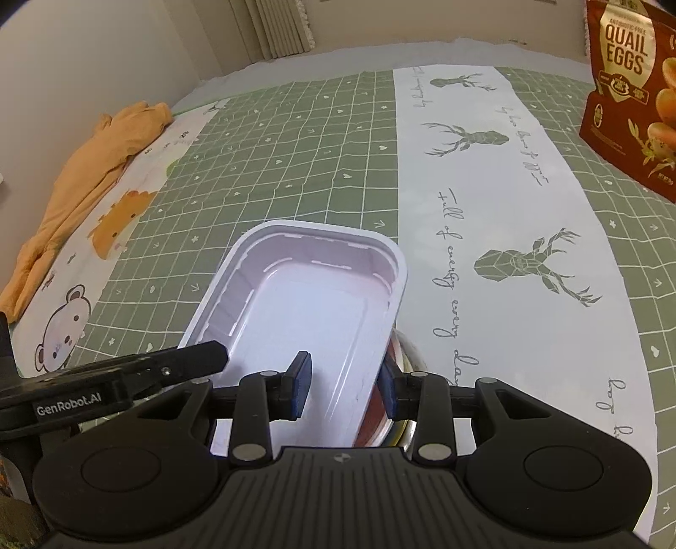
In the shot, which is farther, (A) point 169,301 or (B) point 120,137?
(B) point 120,137

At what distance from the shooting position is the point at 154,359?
0.143 meters

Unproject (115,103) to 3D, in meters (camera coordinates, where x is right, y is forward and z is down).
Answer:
(-0.956, 0.902, -0.768)

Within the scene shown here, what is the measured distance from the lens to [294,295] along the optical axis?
189 millimetres

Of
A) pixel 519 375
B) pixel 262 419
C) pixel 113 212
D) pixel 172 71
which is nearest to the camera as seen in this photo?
pixel 262 419

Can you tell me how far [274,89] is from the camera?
0.826 metres

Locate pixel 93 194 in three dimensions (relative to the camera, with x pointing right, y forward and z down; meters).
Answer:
(-0.764, 0.716, -0.280)

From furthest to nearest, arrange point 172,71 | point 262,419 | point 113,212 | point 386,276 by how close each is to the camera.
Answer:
point 172,71
point 113,212
point 386,276
point 262,419

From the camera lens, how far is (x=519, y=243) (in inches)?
13.73

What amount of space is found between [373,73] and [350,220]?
2.054ft

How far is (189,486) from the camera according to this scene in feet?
0.143

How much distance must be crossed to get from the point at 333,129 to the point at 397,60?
49.0 cm

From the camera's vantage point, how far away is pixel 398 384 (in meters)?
0.099

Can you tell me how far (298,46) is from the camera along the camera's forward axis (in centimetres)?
164.0

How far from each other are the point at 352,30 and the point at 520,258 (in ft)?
6.650

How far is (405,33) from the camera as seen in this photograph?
1497 millimetres

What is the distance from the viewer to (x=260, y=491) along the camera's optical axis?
0.151 feet

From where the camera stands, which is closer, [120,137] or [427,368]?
[427,368]

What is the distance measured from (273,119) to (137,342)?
1.939 ft

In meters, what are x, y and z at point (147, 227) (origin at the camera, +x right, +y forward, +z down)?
(-0.398, 0.552, -0.119)

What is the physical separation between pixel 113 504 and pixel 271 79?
47.10 inches

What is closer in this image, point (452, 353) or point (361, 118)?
point (452, 353)

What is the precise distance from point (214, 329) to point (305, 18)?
2208 millimetres
